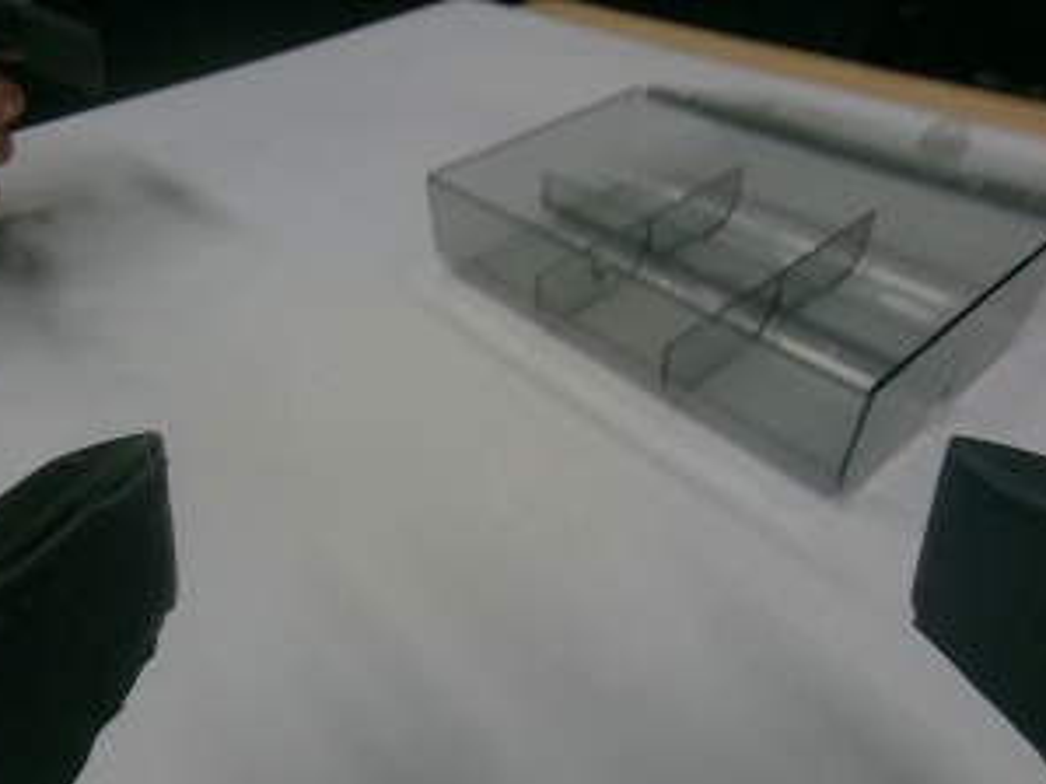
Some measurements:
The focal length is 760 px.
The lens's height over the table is 17 centimetres.
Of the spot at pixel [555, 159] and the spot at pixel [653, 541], the spot at pixel [653, 541] is lower.
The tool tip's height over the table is 9 centimetres.
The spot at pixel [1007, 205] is 4 centimetres above the table.
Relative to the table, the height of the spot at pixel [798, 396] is 3 centimetres.
